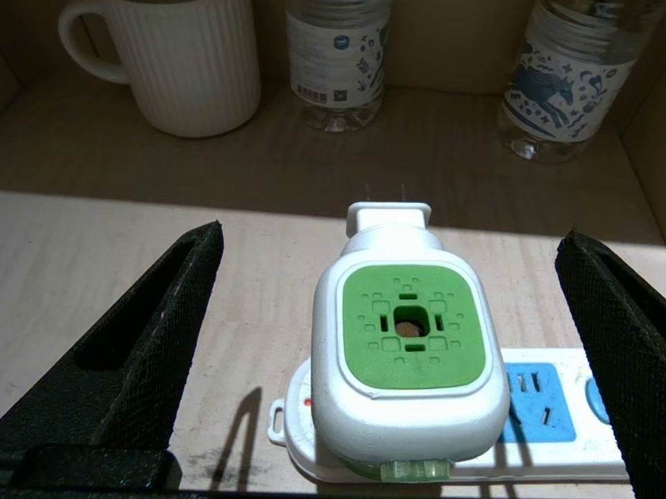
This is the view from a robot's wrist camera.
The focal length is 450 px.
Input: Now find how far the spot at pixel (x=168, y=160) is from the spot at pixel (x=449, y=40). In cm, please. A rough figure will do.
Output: 23
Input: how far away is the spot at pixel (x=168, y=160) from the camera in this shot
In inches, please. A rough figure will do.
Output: 13
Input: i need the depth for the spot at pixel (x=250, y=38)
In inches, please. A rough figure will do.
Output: 12
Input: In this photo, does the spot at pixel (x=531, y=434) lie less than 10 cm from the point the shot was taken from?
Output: no
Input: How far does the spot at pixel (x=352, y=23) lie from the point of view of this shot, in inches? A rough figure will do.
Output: 11
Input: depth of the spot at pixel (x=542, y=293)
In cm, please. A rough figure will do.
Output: 26
